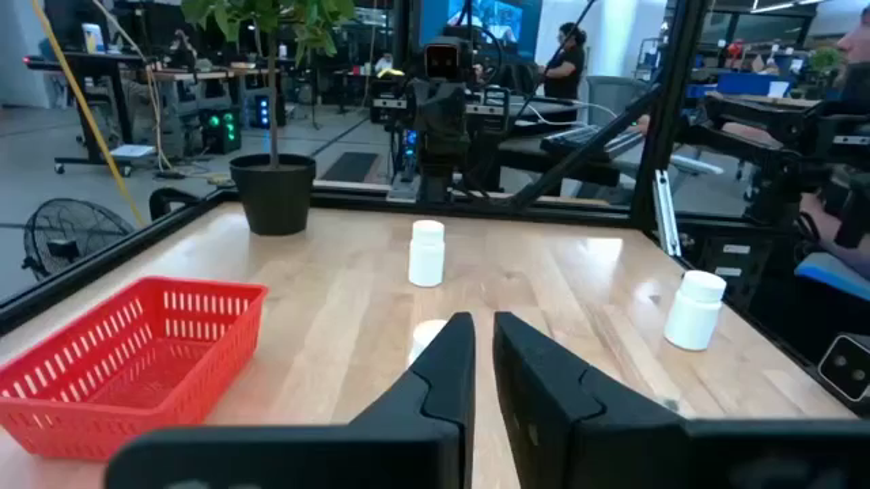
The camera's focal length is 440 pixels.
> Which way to the bottle located at (427, 237) from the tool tip, left or right?
Options: left | right
left
> Lining up with the red basket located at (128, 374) — what's the left/right and up/down move for the gripper?
Options: left: 9.8 inches, up: 5.9 inches | right: 9.8 inches, down: 5.9 inches | right: 9.8 inches, up: 5.9 inches | left: 9.8 inches, down: 5.9 inches
left: 9.8 inches, down: 5.9 inches
> Is the bottle located at (427, 237) still farther away than 34 inches along the line the tool tip is pointing?
Options: No | Yes
No
> Tell me how much farther the gripper must advance to line up with the white cap located at (702, 287).
Options: 15.6 inches | 10.7 inches
10.7 inches
> Which way is the white cap located at (702, 287) from the fingertips, left or right, and how far?
Options: left: 9.1 inches | right: 9.1 inches
right: 9.1 inches
> find the forward offset of the red basket from the fingertips along the gripper's pointing direction
Options: 13.0 inches | 7.3 inches | 4.1 inches
7.3 inches
